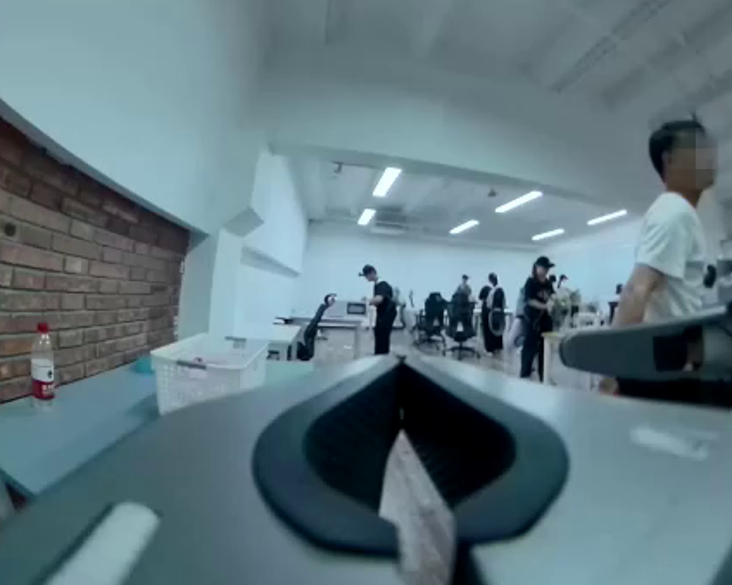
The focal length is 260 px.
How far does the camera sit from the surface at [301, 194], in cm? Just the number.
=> 439.1
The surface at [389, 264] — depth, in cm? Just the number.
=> 517.1
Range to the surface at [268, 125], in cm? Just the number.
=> 154.0
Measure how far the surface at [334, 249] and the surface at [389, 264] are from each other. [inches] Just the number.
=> 45.1
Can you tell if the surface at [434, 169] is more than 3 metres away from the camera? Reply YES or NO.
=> NO
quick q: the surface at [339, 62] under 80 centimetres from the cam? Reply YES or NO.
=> NO
